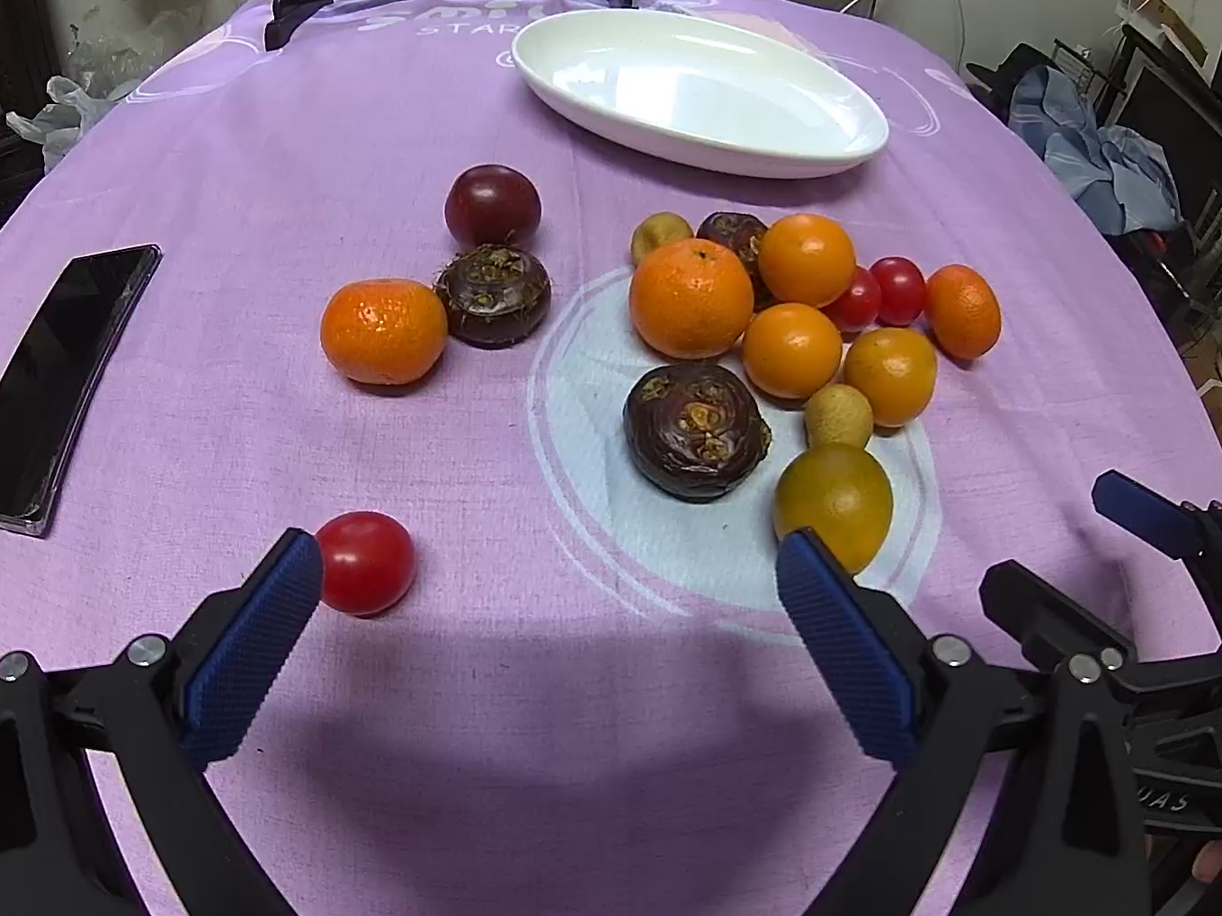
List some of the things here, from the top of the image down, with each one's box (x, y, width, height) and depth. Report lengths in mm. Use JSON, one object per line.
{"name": "white oval plate", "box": [512, 9, 377, 170], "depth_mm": 340}
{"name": "dark brown water chestnut", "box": [444, 165, 97, 83], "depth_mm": 207}
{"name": "dark brown water chestnut", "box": [696, 212, 79, 99], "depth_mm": 214}
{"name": "dark brown water chestnut", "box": [435, 245, 116, 104], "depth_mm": 194}
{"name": "red cherry tomato", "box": [871, 257, 55, 70], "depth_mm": 203}
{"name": "red cherry tomato", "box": [824, 266, 58, 67], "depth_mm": 197}
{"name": "dark brown water chestnut", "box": [624, 362, 148, 140], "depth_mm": 158}
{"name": "yellow-green citrus fruit", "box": [773, 443, 121, 132], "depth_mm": 137}
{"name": "red cherry tomato", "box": [316, 511, 99, 105], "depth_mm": 131}

